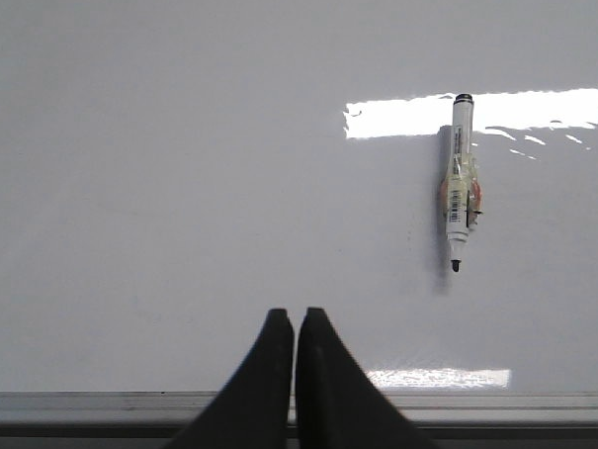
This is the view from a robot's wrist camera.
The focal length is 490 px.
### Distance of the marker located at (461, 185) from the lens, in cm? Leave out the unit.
34.6

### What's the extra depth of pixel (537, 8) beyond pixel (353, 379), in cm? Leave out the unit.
33.8

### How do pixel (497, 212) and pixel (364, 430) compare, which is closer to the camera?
pixel (364, 430)

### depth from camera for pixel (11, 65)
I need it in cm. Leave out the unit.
40.2

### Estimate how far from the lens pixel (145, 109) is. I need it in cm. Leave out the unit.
39.1

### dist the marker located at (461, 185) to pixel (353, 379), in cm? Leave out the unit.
28.7

